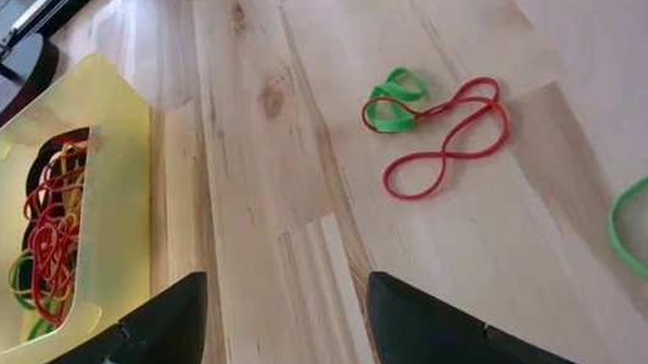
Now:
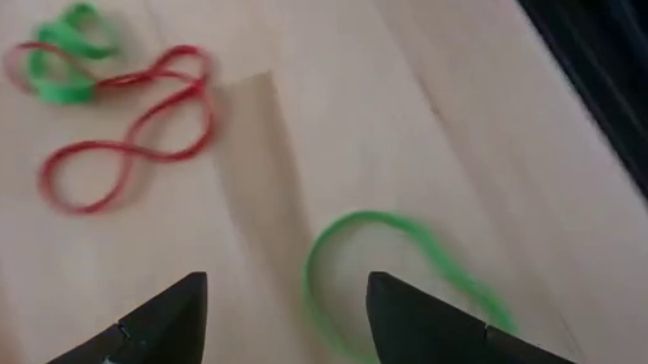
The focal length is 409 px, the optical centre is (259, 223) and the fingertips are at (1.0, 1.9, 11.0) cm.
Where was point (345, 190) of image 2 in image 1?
[644, 157]
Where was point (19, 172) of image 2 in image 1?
[368, 179]
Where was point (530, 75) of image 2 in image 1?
out of view
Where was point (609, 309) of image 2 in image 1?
out of view
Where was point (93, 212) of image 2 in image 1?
[423, 198]
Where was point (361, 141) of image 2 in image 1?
out of view
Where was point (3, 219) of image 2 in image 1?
[362, 208]
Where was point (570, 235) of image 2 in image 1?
out of view
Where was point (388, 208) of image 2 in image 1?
out of view
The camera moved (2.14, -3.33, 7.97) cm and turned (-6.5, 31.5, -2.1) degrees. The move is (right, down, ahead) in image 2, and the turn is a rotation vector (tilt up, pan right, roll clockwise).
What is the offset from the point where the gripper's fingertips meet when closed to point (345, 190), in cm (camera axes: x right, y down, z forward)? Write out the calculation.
Same point in image 1: (644, 157)
Lens distortion: small
Without the rotation = (644, 157) rotated by (6.5, -31.5, 2.1) degrees = (350, 138)
Disparity in y = 138 - 190 = -52 px
Pixels from centre = 138 - 223 = -85 px
Depth = (focal length * move down - pixels from centre * move ahead) / disparity = (409 * (-3.33) - (-85) * 7.97) / (-52) = (-1361.97 - (-677.45)) / (-52) = -684.52 / (-52) = 13.2 cm
Right of the camera = (x - centre x) * depth / focal length = (345 - 259) * 13.2 / 409 = 2.8 cm
Down from the camera = (y - centre y) * depth / focal length = (190 - 223) * 13.2 / 409 = -1.1 cm
Offset = (right, down, depth) - fingertips = (2.8, -1.1, 13.2) - (1.0, 1.9, 11.0) = (1.8, -3.0, 2.2) cm
Between the fingers? no
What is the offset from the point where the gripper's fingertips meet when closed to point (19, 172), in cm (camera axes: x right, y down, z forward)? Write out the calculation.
Same point in image 1: (368, 179)
Lens distortion: small
Without the rotation = (368, 179) rotated by (6.5, -31.5, 2.1) degrees = (139, 129)
Disparity in x = 139 - 19 = 120 px
Pixels from centre = 139 - 259 = -120 px
Depth = (focal length * move right - pixels from centre * move ahead) / disparity = (409 * 2.14 - (-120) * 7.97) / 120 = (875.26 - (-956.4)) / 120 = 1831.66 / 120 = 15.3 cm
Right of the camera = (x - centre x) * depth / focal length = (19 - 259) * 15.3 / 409 = -9.0 cm
Down from the camera = (y - centre y) * depth / focal length = (172 - 223) * 15.3 / 409 = -1.9 cm
Offset = (right, down, depth) - fingertips = (-9.0, -1.9, 15.3) - (1.0, 1.9, 11.0) = (-10.0, -3.8, 4.3) cm
Between the fingers? no
